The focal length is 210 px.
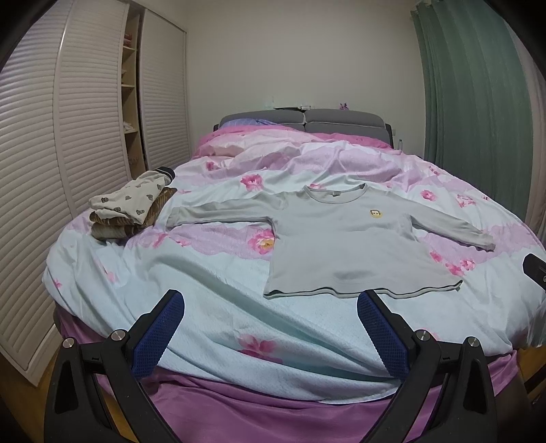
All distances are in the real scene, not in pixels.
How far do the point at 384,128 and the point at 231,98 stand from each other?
175.1 cm

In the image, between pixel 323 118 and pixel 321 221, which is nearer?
pixel 321 221

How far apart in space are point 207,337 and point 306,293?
133 millimetres

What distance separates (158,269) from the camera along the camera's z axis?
0.30 metres

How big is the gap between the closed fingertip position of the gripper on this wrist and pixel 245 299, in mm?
116

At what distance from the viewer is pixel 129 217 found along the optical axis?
41.4 cm

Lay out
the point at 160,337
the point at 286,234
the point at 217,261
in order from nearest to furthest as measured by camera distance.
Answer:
1. the point at 160,337
2. the point at 217,261
3. the point at 286,234

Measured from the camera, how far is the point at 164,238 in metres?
0.36

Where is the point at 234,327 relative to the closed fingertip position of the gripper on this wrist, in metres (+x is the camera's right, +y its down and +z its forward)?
(-0.038, 0.068, 0.076)

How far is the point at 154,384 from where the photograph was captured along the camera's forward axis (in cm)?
15.6

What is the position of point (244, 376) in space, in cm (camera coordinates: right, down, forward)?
(-2.6, 14.4, 17.2)

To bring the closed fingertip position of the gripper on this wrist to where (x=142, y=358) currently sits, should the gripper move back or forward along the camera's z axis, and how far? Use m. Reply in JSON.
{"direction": "back", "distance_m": 0.073}

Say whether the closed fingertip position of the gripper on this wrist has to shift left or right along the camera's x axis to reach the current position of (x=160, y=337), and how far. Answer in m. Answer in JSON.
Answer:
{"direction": "left", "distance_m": 0.048}

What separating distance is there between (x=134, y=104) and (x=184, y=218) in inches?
65.88

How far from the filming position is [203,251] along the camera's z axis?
13.81 inches

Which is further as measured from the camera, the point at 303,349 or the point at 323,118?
the point at 323,118

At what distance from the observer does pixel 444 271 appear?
0.27 m

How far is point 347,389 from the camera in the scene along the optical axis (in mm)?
160

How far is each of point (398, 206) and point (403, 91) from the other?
7.795ft

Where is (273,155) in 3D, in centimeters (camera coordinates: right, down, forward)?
(1.0, -25.4, 66.9)

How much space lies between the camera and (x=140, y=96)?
4.223 ft

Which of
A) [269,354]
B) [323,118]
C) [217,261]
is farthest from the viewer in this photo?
[323,118]

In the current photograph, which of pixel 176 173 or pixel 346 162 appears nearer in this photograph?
pixel 346 162

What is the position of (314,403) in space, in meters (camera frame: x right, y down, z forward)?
(0.046, 0.177, 0.159)

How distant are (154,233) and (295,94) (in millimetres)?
2274

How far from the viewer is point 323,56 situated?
67.46 inches

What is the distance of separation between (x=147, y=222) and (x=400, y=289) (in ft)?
1.81
